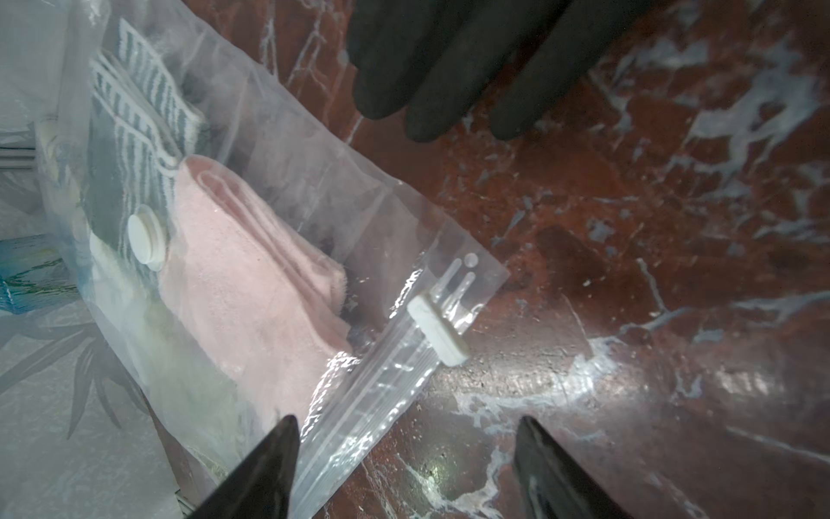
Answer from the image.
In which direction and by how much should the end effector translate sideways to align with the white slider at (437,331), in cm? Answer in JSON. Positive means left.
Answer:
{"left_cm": -1.2}
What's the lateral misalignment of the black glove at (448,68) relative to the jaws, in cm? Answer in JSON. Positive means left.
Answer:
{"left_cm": -1.5}
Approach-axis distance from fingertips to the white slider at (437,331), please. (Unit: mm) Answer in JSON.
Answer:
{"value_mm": 35}
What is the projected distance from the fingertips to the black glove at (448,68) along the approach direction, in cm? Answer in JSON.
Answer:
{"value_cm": 6.5}
